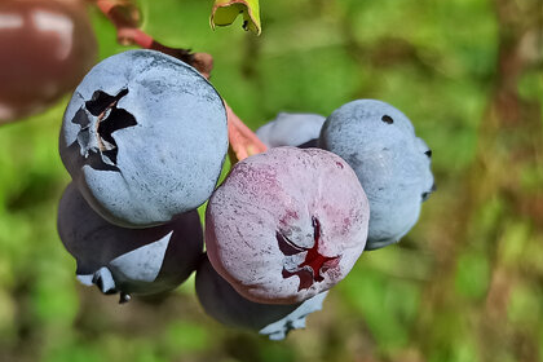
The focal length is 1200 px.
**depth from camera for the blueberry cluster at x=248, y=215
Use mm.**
110 mm

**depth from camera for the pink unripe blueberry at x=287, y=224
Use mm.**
109 mm

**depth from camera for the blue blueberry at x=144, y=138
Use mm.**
110 mm

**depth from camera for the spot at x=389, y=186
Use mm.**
126 mm

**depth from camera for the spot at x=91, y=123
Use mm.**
112 mm

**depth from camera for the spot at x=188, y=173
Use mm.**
111 mm

